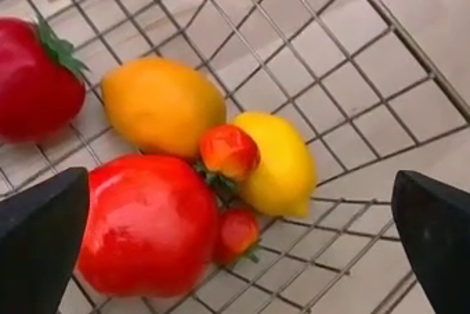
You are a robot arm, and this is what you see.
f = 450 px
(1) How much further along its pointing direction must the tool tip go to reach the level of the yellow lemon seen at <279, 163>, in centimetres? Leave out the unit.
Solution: 13.4
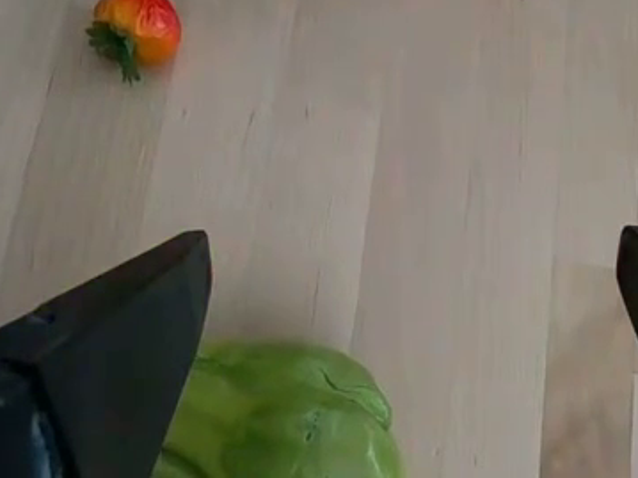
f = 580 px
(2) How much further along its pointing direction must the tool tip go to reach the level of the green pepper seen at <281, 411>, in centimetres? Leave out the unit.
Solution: 5.2
